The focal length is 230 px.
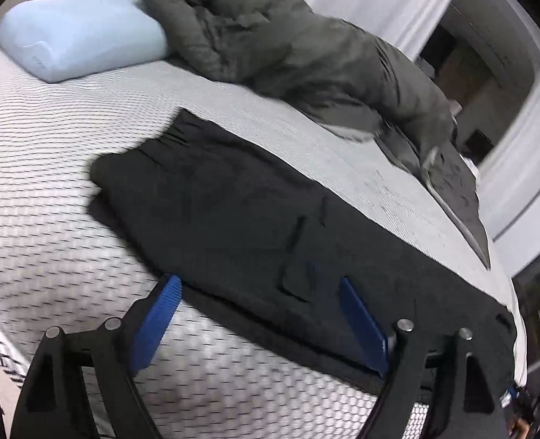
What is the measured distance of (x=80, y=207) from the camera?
0.16 m

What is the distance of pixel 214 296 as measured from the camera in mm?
170

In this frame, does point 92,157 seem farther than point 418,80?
No

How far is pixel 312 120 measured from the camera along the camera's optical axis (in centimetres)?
61.4

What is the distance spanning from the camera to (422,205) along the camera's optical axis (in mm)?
585

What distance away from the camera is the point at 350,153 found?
0.57 meters

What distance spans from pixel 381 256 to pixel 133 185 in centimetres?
30.9

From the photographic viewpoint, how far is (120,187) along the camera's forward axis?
18.3cm

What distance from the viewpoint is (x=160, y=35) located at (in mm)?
402

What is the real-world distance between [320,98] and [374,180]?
0.27 m

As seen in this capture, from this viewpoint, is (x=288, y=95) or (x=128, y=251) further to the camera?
(x=288, y=95)

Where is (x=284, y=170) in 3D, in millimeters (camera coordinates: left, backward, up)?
(-19, -310, 65)

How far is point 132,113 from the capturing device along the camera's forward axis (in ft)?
0.93

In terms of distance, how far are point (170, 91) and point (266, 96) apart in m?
0.29

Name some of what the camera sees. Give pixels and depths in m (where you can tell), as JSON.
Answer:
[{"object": "white honeycomb mattress", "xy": [38, 202]}, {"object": "grey garment", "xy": [452, 186], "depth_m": 0.767}, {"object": "dark olive jacket", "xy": [285, 50], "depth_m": 0.492}, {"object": "light blue pillow", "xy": [80, 38]}]

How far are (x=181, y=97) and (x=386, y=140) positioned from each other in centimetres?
67.3

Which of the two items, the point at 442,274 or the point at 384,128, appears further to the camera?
the point at 384,128

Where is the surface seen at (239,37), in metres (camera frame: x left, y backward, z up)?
(0.078, -0.495, 0.494)
